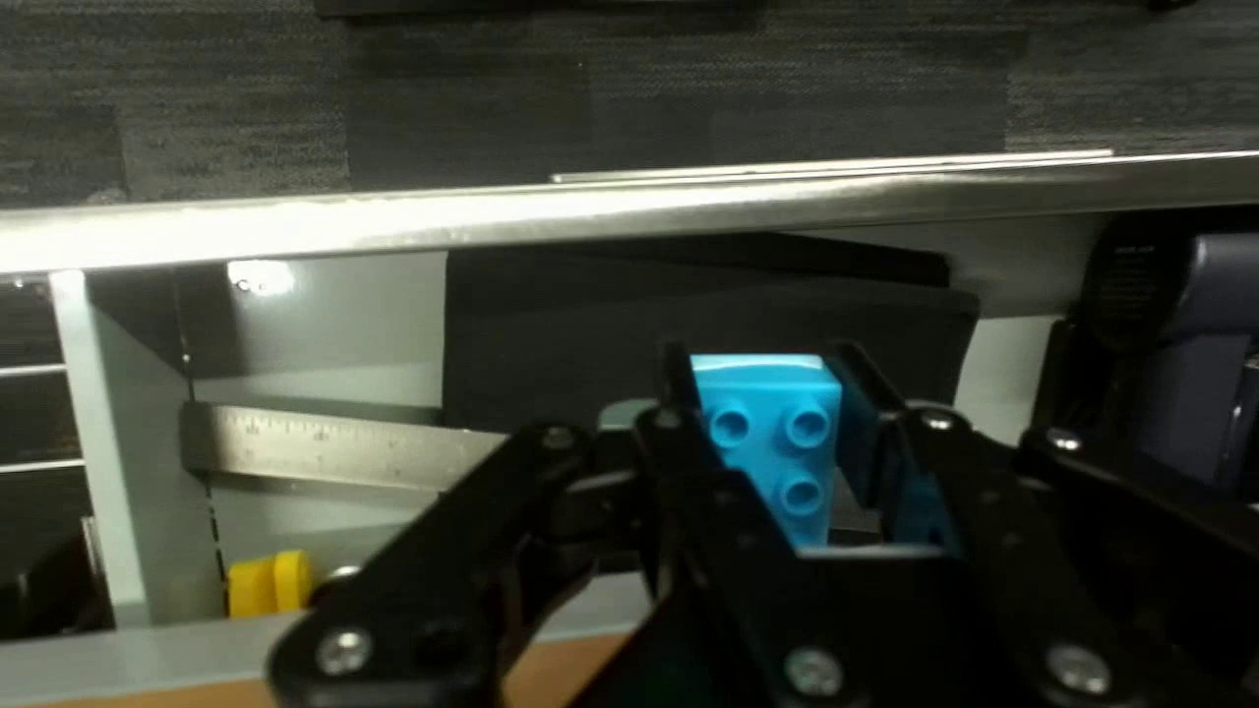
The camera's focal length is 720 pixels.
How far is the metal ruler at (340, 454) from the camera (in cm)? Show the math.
Real size ~ 2.8 cm
Endpoints: (337, 483), (344, 418)
Size in pixels = sqrt((344 - 337)**2 + (483 - 418)**2) = 65 px
Depth = focal length * real size / size in pixels = 720 * 2.8 / 65 = 31.0 cm
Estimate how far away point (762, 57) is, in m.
1.10
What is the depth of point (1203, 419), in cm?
28.4
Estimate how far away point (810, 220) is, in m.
0.25
